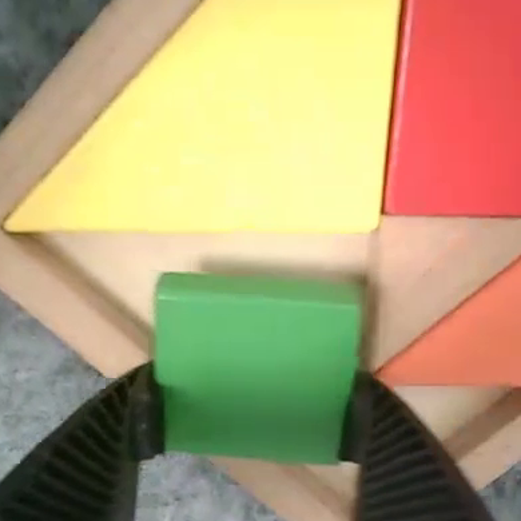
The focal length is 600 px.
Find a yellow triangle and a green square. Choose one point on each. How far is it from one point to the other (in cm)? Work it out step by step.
Yellow triangle: at (247, 120), depth ≈ 10.7 cm
Green square: at (257, 365), depth ≈ 11.0 cm
Difference in the image plane ≈ 4.4 cm
Depth difference = 11.0 − 10.7 = 0.3 cm
Straight-line distance = √(difference in the image plane² + depth difference²) = √(4.4² + 0.3²) = 4.4 cm
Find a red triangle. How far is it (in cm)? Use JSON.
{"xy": [514, 92], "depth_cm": 10.6}
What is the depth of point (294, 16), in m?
0.10
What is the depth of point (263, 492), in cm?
13.2
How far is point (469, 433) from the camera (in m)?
0.13
